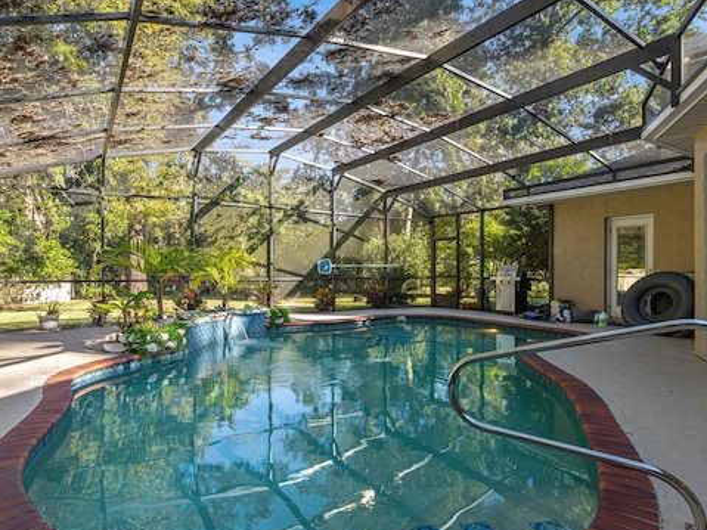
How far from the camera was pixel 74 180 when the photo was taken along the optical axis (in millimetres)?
9468

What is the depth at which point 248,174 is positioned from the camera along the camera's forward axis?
11537 millimetres

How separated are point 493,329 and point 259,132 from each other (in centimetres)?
664

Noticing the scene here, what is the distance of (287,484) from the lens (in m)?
3.02

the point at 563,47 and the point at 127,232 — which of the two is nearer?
the point at 563,47

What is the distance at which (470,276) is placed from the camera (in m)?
13.2

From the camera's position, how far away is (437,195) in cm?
1323

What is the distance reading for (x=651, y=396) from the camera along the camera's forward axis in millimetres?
4384

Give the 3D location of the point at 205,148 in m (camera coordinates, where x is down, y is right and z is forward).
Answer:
(-2.69, -3.42, 10.38)

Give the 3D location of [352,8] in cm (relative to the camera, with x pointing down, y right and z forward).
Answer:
(-258, -2, 459)

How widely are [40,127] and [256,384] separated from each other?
514 centimetres

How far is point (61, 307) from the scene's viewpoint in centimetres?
928

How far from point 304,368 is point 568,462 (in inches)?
153

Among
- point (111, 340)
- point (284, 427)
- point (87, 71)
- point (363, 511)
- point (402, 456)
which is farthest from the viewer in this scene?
point (111, 340)

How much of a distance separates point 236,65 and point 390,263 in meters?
8.56

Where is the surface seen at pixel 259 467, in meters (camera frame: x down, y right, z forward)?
(1.47, -0.69, 3.29)

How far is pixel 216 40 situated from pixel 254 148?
5896 millimetres

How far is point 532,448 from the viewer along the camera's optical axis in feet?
12.0

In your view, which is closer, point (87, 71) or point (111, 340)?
point (87, 71)

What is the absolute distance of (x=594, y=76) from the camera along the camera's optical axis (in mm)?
6093

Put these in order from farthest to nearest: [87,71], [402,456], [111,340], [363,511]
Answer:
1. [111,340]
2. [87,71]
3. [402,456]
4. [363,511]

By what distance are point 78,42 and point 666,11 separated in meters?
6.28

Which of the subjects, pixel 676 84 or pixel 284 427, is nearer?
pixel 284 427
